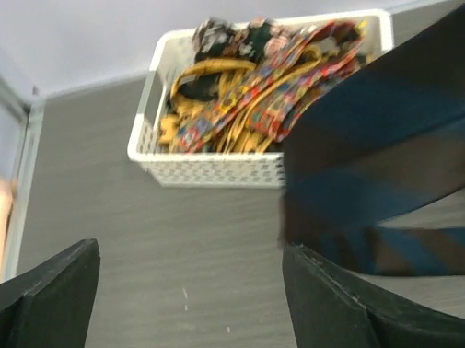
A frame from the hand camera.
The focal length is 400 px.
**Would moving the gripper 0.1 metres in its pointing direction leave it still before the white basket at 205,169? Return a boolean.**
true

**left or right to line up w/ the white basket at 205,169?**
right

